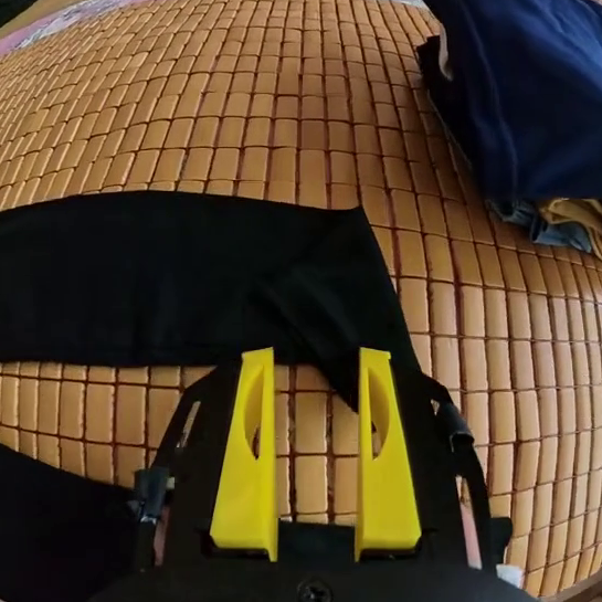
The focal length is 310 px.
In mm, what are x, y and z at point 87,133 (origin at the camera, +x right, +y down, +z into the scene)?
(-198, -164, 233)

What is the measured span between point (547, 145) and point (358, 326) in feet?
0.496

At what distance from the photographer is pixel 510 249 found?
20.9 centimetres

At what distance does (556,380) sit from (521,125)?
0.577 ft

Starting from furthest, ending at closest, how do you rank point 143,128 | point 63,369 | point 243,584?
1. point 143,128
2. point 63,369
3. point 243,584

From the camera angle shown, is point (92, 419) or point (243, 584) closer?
point (243, 584)

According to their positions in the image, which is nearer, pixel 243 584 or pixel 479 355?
pixel 243 584

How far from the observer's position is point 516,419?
6.62 inches

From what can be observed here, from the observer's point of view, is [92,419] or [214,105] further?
[214,105]

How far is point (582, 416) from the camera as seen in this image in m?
0.167

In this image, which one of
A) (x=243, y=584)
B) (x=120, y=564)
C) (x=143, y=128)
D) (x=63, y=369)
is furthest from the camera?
(x=143, y=128)

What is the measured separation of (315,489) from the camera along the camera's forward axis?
0.151 metres

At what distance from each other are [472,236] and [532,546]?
0.777 ft

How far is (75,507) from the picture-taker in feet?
0.440

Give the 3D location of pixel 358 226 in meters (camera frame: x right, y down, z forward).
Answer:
(0.037, -0.049, 0.198)

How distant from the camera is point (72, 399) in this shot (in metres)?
0.158

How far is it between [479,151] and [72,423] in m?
0.285

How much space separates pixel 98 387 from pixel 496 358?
0.843 feet

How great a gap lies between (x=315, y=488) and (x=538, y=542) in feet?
0.595

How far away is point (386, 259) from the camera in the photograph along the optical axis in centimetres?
19.5

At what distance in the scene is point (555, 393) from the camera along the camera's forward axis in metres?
0.172

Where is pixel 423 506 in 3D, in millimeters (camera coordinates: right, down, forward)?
(27, 45, 55)

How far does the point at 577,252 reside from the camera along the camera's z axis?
0.703 feet
